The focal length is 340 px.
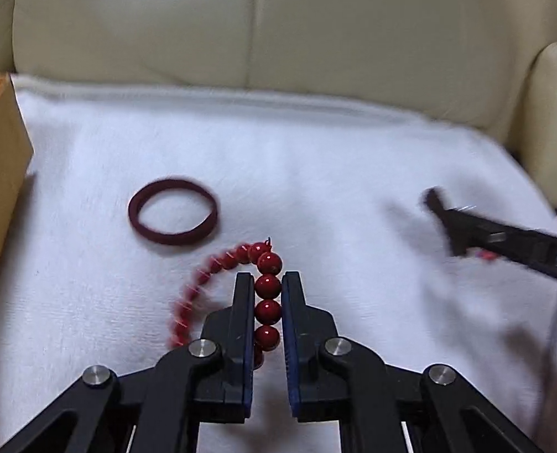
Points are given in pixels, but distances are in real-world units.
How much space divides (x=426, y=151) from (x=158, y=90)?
269mm

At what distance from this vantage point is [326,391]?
7.3cm

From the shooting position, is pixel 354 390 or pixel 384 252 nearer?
pixel 354 390

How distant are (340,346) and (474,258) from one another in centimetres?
21.9

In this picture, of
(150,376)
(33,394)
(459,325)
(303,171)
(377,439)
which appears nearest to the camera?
(377,439)

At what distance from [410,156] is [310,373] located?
0.909 feet

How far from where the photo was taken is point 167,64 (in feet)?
0.851

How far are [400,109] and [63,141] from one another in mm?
342

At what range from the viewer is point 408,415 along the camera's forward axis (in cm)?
7.0

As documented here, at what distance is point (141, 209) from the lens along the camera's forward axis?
0.189 metres

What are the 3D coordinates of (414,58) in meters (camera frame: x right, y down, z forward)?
(0.156, -0.184, 0.327)

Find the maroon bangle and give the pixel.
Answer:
[173,218]

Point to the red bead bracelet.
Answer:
(268, 312)

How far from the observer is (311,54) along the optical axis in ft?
0.943

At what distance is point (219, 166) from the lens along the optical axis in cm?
23.0

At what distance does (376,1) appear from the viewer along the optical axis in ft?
0.930

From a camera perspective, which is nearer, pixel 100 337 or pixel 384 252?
pixel 100 337

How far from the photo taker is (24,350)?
12.2cm

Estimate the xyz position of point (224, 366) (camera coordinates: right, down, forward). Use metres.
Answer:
(-0.013, 0.036, 0.080)
